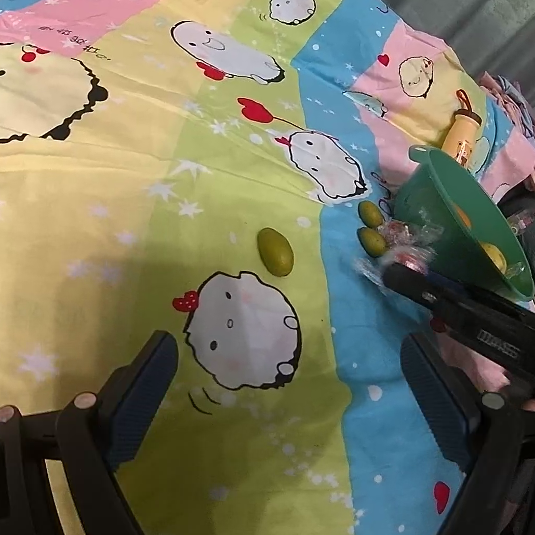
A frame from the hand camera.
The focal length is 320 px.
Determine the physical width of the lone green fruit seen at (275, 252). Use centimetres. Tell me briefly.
Something like 2.0 cm.
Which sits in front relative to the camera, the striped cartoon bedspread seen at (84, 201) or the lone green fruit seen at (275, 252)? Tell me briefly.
Going with the striped cartoon bedspread.
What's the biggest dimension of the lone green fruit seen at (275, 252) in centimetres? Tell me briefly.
Looks like 3.3 cm.
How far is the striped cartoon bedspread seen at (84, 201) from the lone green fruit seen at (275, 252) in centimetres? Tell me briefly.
approx 11.6 cm
